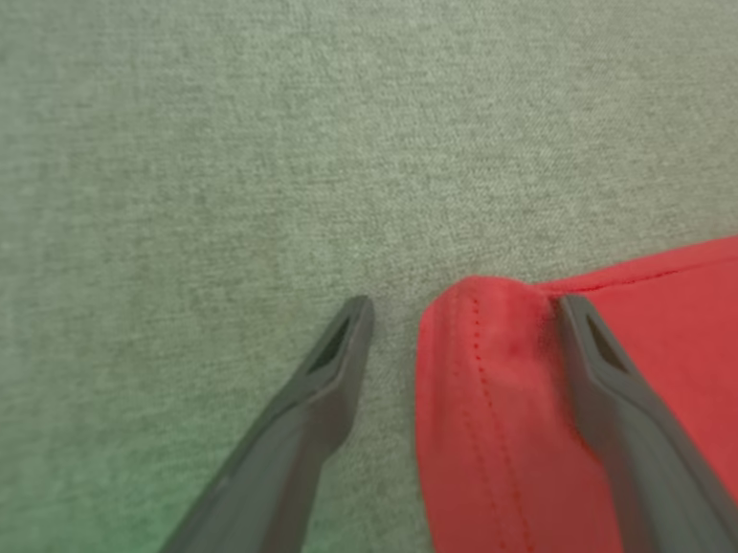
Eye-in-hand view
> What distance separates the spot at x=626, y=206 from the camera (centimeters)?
around 10.8 centimeters
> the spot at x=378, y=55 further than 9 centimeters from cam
yes
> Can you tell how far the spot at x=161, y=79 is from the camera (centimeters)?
around 10.7 centimeters
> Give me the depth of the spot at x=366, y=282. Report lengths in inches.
around 3.8 inches
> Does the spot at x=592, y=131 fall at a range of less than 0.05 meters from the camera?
no
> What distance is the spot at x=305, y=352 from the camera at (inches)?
around 3.7 inches
